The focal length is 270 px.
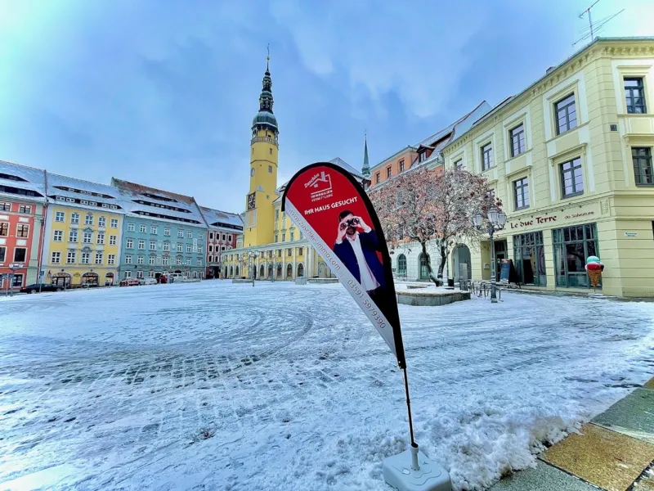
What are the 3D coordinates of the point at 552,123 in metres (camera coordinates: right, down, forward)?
(14.25, -7.68, 17.31)

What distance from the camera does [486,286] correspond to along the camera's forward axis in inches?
766

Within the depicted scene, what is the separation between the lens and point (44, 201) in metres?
43.9

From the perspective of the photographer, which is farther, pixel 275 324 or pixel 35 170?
pixel 35 170

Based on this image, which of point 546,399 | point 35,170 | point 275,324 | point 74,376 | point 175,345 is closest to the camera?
point 546,399

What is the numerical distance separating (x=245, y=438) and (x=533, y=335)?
727cm

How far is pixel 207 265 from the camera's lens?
217 ft

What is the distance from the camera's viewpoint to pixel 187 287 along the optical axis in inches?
1172

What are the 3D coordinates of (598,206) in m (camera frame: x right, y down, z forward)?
(14.33, -2.05, 14.47)

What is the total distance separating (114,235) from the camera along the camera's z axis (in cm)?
5172

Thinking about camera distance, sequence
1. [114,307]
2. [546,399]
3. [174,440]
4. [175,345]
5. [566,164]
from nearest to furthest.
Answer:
[174,440], [546,399], [175,345], [114,307], [566,164]

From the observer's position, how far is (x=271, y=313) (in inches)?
423

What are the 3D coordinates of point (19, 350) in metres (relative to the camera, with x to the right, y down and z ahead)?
(-6.74, 2.30, 6.00)

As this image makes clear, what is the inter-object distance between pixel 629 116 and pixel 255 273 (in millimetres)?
55504

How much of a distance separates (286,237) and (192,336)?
171ft

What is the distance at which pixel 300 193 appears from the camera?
9.57 ft

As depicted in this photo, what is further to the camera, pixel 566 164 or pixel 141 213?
pixel 141 213

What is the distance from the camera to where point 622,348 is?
550 centimetres

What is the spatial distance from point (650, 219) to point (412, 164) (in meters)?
20.5

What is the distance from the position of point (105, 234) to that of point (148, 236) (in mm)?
7205

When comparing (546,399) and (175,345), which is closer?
(546,399)

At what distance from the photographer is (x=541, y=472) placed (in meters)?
2.12

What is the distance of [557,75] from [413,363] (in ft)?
70.8
